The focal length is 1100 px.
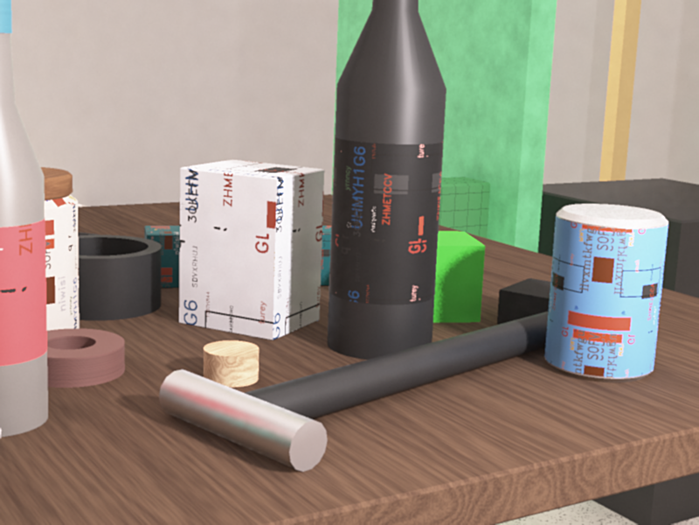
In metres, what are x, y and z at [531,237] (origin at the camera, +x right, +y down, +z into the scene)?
(0.342, -0.047, 2.058)

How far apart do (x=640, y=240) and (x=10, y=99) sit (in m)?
0.40

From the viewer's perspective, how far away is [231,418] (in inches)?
23.03

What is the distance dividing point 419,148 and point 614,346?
184mm

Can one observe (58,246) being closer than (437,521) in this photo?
No

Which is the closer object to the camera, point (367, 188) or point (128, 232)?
point (367, 188)

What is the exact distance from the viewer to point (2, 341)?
1.915ft

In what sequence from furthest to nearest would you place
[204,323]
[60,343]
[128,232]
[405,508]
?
[128,232] > [204,323] > [60,343] > [405,508]

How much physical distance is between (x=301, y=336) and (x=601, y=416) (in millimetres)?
242

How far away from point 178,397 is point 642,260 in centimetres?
31.3

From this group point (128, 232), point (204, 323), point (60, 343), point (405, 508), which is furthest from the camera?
point (128, 232)

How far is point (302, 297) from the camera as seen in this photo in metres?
0.83

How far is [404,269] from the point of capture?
74.9 centimetres

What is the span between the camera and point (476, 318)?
872 millimetres

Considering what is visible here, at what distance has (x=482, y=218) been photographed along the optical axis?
209.3cm

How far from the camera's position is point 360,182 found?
29.10 inches

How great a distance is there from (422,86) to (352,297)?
152 mm

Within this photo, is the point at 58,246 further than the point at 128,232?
No

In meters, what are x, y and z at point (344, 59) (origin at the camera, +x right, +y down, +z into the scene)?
(-0.011, -0.461, 2.497)

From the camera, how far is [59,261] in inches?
29.27

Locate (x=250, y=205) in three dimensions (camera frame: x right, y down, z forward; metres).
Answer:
(-0.071, -0.041, 0.787)

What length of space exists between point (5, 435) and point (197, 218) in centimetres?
26.0

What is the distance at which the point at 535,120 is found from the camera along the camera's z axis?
200.7cm
